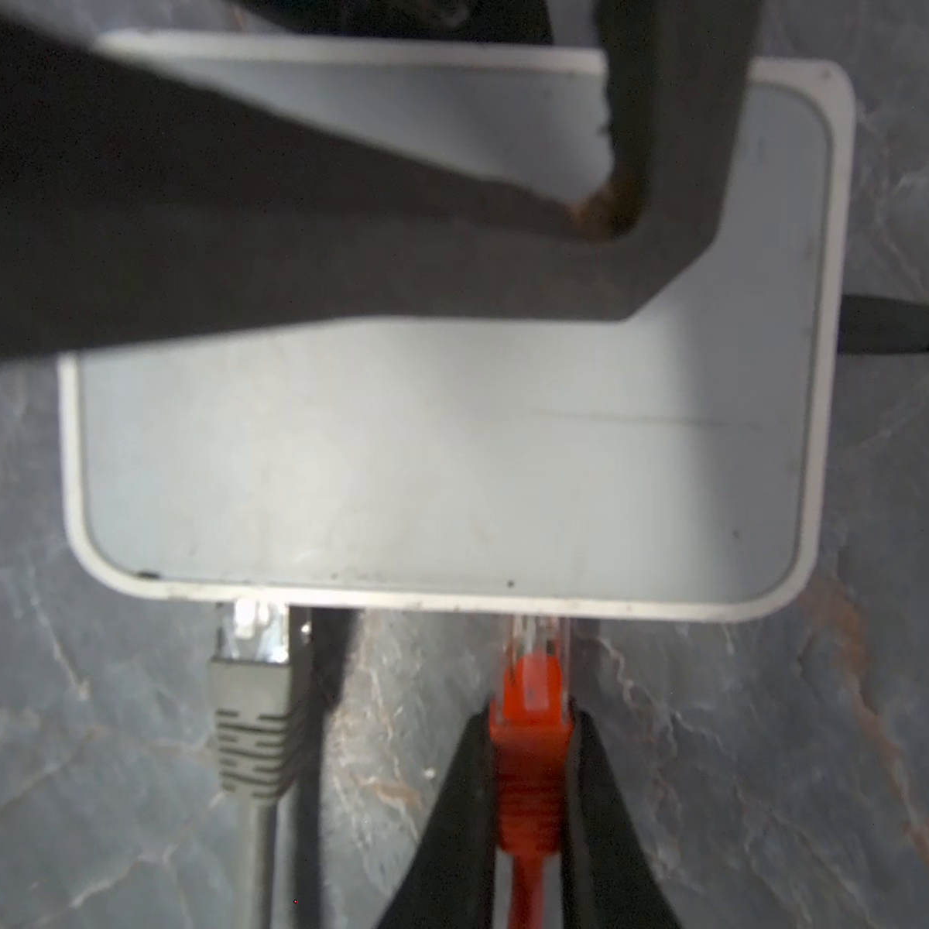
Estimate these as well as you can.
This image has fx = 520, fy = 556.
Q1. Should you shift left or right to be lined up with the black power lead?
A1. right

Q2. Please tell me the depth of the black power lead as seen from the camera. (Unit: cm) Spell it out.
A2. nine centimetres

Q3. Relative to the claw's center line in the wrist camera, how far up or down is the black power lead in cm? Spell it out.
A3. six centimetres up

